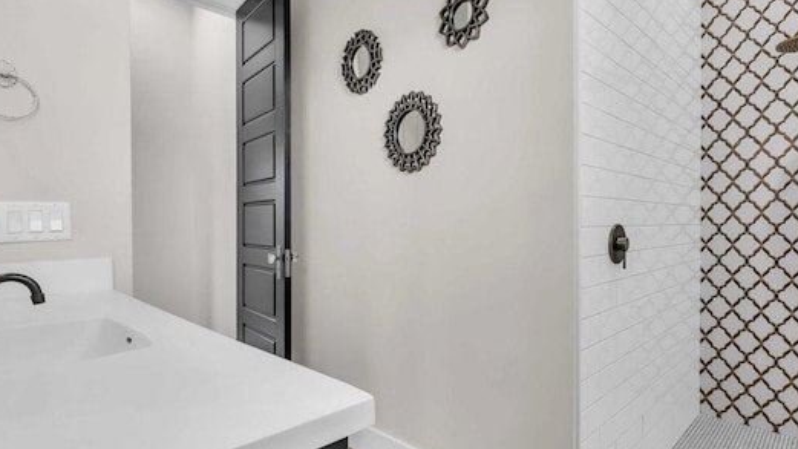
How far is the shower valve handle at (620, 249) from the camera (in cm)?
162.5
